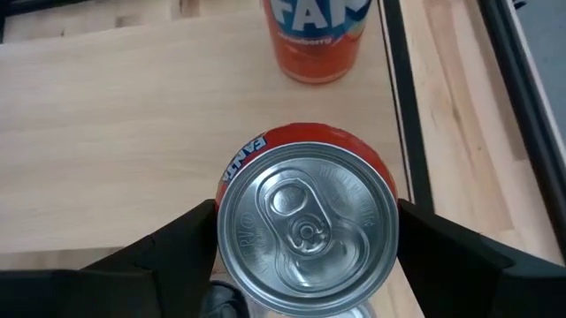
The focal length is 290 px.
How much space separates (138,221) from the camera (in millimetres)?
225

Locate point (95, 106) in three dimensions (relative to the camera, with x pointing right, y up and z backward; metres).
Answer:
(-0.164, 0.048, -0.254)

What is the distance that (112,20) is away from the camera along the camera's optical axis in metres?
0.45

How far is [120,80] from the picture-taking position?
256 millimetres

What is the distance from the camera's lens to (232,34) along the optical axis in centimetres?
25.3

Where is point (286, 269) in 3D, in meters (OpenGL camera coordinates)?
(0.002, -0.035, -0.091)

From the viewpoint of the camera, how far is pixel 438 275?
7.6cm

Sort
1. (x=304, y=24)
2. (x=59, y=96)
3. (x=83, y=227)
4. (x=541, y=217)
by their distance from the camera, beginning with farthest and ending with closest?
(x=541, y=217), (x=59, y=96), (x=83, y=227), (x=304, y=24)

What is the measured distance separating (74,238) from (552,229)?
47.9cm

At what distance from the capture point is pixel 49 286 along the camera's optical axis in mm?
36

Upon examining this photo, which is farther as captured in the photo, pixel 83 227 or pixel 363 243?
pixel 83 227

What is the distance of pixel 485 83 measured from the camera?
362 millimetres

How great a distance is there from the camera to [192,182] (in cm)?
22.8

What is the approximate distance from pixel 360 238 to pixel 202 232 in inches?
1.92

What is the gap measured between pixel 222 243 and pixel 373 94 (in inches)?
7.20

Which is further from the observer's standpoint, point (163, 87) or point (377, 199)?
point (163, 87)

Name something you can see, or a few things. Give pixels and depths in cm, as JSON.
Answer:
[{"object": "Fanta can", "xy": [306, 224], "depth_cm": 9.1}]

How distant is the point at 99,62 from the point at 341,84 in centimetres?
22.2
